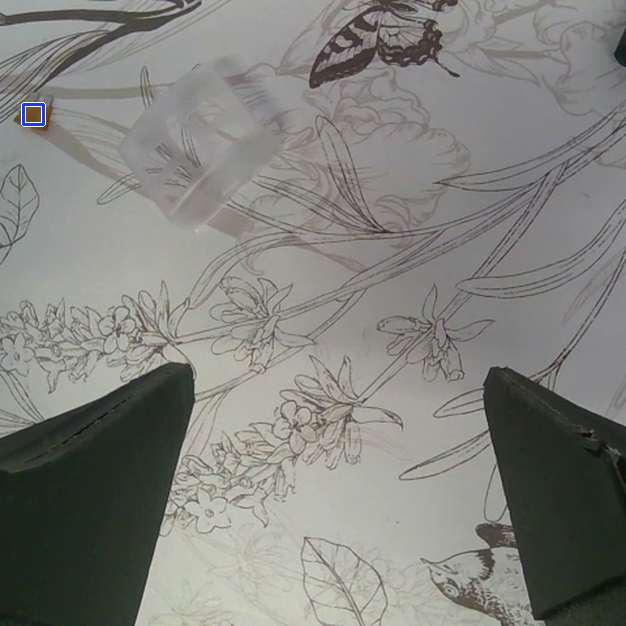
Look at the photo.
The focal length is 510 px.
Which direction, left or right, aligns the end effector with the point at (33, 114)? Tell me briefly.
Left, that's it.

